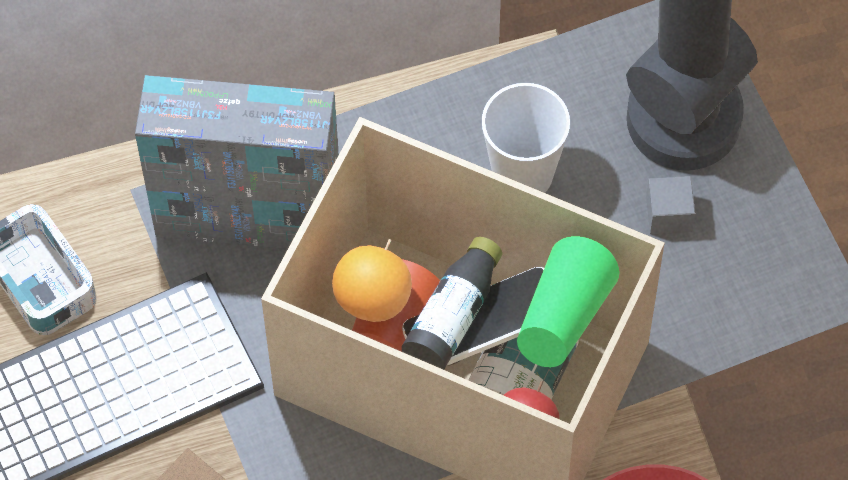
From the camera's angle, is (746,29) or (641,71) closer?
(641,71)

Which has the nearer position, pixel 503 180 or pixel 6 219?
pixel 503 180

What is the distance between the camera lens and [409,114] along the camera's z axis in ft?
9.504

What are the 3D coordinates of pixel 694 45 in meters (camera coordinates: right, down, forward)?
(0.250, -0.180, 2.697)

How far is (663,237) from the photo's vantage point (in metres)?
2.837

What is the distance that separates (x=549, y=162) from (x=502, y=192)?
150 mm

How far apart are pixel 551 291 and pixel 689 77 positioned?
11.94 inches

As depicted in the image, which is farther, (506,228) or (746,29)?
(746,29)

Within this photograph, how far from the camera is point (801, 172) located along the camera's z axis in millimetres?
3544

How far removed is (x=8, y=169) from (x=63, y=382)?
0.595 m

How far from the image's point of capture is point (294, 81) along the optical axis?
10.862 feet

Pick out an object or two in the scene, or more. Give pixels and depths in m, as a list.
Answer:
- cube [670, 205]: 2.806 m

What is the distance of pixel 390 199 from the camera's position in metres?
2.755

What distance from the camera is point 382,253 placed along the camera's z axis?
103.78 inches

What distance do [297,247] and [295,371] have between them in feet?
0.482

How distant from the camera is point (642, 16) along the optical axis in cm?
294.4

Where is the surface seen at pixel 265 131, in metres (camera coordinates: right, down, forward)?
(-0.144, -0.098, 2.645)

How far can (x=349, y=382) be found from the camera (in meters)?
2.648
